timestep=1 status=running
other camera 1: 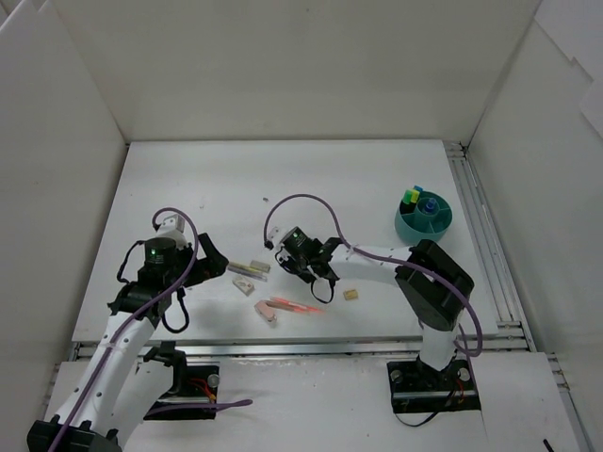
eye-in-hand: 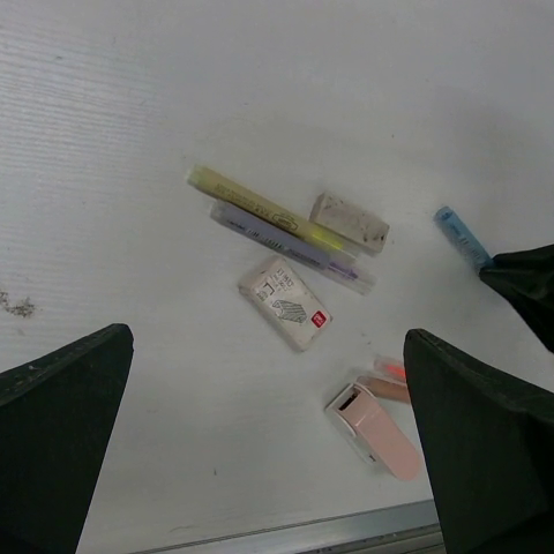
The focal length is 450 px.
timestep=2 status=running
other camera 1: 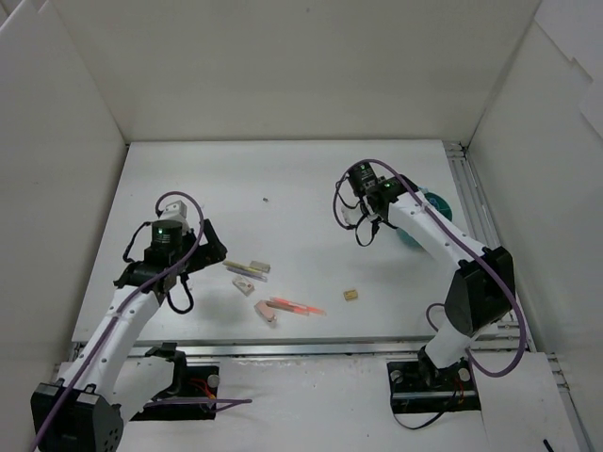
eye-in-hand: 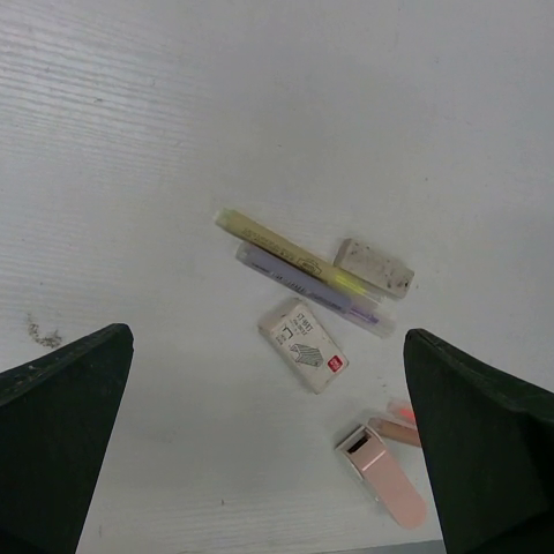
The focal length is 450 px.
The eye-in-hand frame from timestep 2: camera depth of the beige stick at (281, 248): 10.6 inches
